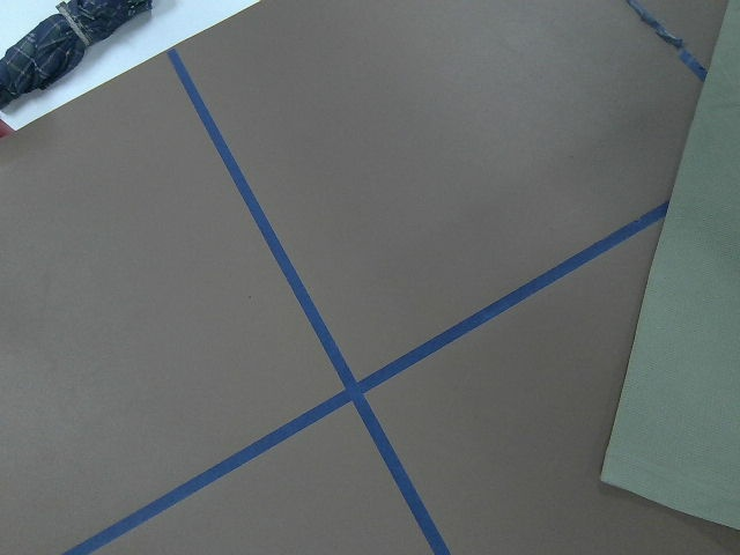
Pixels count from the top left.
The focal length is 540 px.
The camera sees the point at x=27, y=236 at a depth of 49.7 cm.
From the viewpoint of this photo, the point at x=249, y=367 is 43.3 cm away.
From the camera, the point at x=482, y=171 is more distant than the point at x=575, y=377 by 6.3 cm.
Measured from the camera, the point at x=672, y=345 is 40.3 cm away.
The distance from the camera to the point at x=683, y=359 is 39.8 cm.
